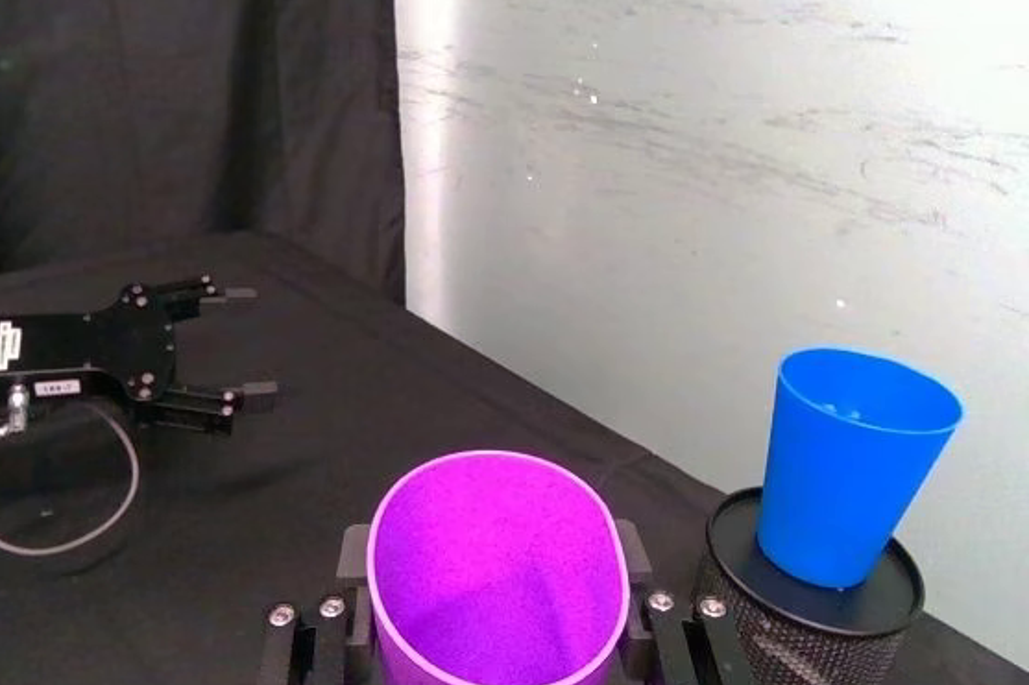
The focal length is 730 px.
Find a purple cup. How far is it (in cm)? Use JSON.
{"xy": [497, 567], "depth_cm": 17.0}
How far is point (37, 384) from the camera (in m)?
0.370
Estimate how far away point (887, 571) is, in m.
0.298
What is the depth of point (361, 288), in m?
0.764
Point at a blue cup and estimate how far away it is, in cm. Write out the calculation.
Pixel: (874, 407)
Opposite edges: (771, 561), (889, 360)
Size in the image = sqrt((889 - 771)^2 + (561 - 360)^2) = 233 px
Real size: about 9.5 cm
Distance from the camera = focal length * real size / size in the image = 730 * 9.5 / 233 = 29.8 cm
